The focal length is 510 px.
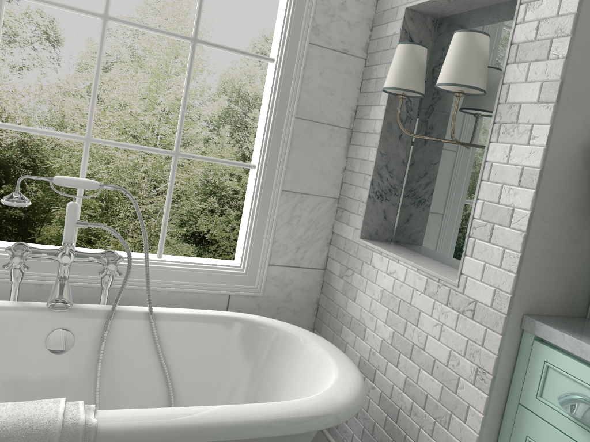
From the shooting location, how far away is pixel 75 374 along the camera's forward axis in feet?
6.52

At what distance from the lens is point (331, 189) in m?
2.65

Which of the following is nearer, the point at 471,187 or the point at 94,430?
the point at 94,430

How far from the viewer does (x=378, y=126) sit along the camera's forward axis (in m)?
2.42

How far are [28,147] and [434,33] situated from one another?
588cm

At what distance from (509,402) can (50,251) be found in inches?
69.3

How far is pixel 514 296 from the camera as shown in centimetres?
160

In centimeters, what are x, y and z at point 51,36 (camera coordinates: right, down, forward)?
(-311, -208, 651)

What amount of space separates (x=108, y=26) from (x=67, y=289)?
223 inches

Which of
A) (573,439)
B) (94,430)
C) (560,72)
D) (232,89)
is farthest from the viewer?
(232,89)

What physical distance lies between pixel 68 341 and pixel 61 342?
0.02 m

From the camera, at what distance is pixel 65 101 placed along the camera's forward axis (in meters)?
6.70

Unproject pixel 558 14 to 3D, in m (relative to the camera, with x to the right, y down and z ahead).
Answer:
(0.81, -0.57, 1.57)

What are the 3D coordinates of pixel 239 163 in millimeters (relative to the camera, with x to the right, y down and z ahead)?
(-266, -174, 2472)

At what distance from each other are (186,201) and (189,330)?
5.50 m

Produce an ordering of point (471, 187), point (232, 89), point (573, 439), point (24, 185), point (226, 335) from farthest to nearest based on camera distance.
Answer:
1. point (232, 89)
2. point (24, 185)
3. point (226, 335)
4. point (471, 187)
5. point (573, 439)

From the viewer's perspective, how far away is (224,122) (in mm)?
7551

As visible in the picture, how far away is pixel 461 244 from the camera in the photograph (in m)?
2.08

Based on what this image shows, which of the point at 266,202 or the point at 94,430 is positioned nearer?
the point at 94,430

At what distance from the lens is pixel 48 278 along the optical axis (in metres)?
2.19

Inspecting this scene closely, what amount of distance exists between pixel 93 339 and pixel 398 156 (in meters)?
1.56

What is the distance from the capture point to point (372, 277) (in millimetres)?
2302

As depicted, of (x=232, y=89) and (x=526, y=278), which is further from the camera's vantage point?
(x=232, y=89)
